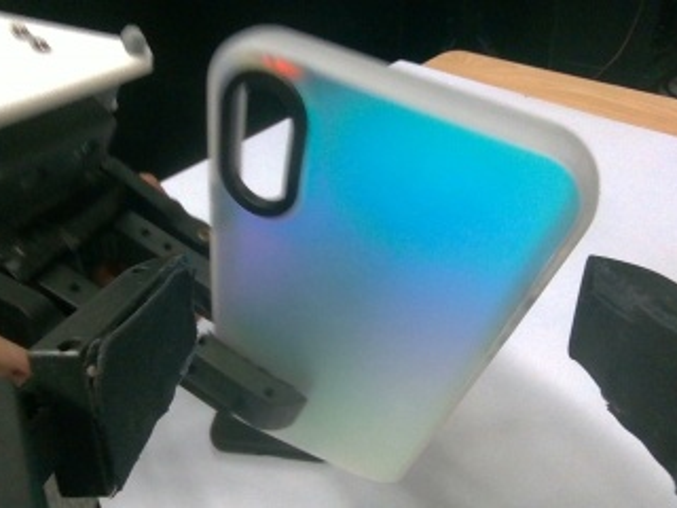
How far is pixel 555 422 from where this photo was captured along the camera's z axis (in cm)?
24.1

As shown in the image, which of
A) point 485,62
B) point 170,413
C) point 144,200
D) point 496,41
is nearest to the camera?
point 144,200

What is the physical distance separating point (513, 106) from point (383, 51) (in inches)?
41.29

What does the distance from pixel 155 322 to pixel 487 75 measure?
0.587 meters

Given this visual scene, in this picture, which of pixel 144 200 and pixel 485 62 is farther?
pixel 485 62

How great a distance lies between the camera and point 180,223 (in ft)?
0.584

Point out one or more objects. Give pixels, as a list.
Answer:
- case (396, 242)

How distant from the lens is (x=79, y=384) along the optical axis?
6.1cm

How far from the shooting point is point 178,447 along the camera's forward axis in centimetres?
27.3

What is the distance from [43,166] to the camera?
13.6cm

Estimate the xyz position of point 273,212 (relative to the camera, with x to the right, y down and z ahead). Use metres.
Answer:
(-0.017, -0.011, 0.118)

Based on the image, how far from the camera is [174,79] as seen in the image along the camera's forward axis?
0.994m

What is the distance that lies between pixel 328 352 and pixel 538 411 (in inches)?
6.43

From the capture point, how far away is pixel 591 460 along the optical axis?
0.736 feet

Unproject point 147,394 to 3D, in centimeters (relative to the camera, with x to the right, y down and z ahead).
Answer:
(-3.1, 2.3, 7.5)

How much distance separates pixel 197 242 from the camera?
0.579ft

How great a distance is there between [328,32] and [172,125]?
516 mm

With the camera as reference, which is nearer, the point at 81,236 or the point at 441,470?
the point at 81,236
